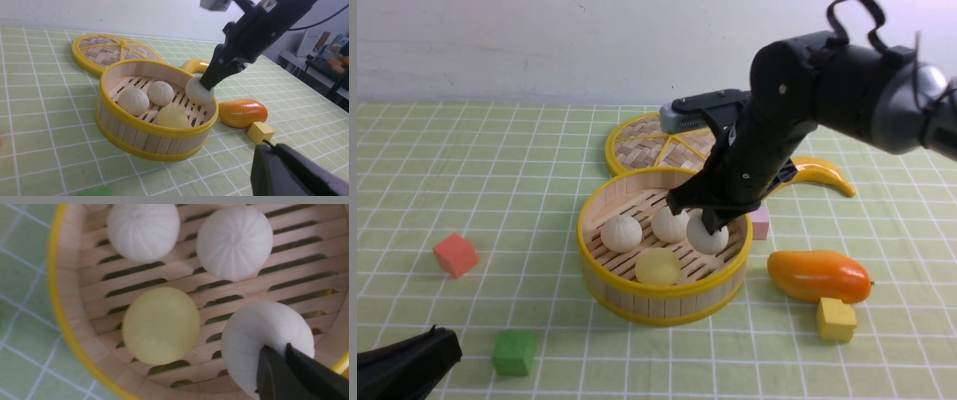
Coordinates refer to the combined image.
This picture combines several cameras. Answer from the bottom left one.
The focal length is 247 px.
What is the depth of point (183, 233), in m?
0.202
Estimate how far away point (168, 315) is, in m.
0.167
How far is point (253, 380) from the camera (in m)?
0.115
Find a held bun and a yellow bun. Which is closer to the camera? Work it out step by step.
Held bun: pixel (259, 331), depth: about 11.3 cm
Yellow bun: pixel (161, 325), depth: about 16.8 cm
Compare the depths: 11.3 < 16.8
Closer: held bun
